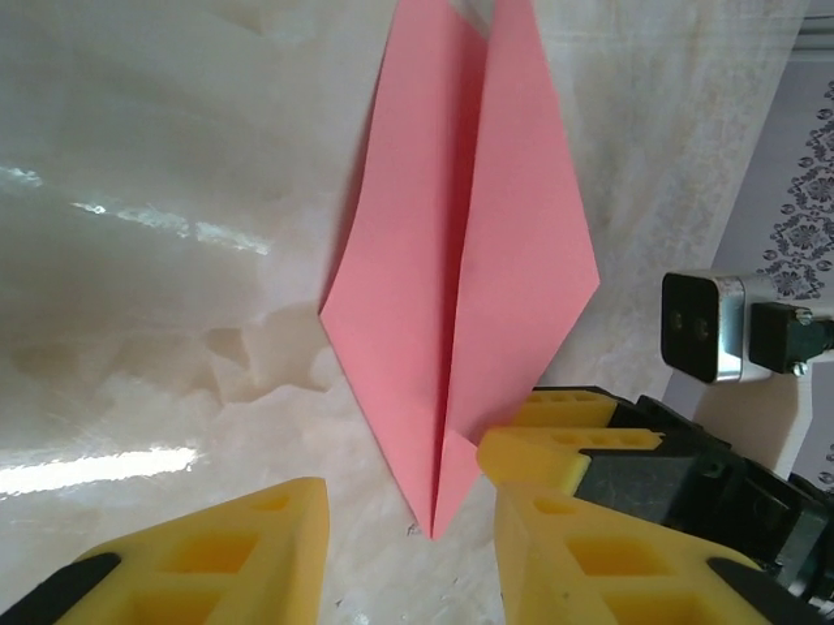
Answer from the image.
Determine if the end effector, advanced 7 centimetres along its pointing direction, would still be short of the paper near 464,283. Return JSON.
Answer: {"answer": true}
Is the target, the paper near 464,283, left or right of where the fingers are? Return JSON.
Answer: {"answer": "right"}
